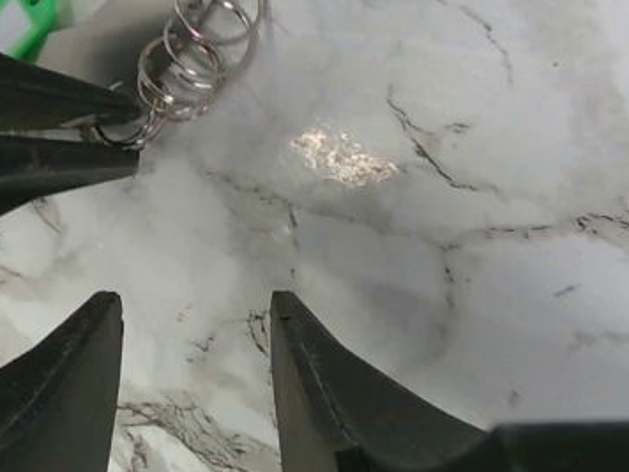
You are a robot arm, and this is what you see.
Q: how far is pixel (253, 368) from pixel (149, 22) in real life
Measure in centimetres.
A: ~10.1 centimetres.
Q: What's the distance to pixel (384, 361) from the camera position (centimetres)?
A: ~18.2 centimetres.
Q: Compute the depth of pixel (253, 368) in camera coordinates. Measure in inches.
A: ~7.9 inches.
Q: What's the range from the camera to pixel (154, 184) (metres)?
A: ~0.200 metres.
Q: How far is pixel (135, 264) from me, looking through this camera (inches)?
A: ~8.3 inches.
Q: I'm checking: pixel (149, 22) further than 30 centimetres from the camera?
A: No.
